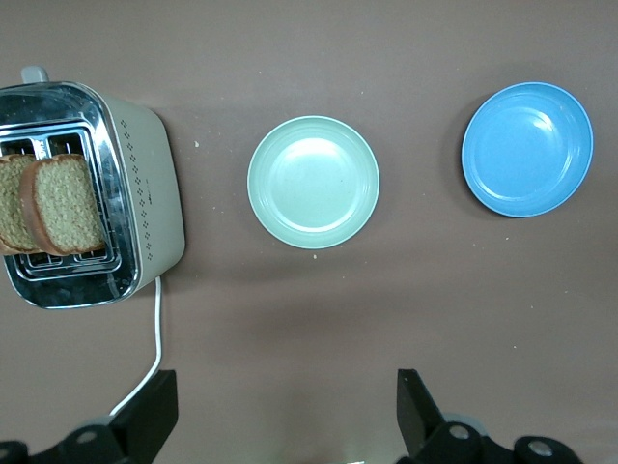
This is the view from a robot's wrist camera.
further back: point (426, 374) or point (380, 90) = point (426, 374)
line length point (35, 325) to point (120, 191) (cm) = 39.0
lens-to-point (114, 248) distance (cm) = 42.2
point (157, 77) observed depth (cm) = 55.7
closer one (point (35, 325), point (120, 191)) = point (120, 191)
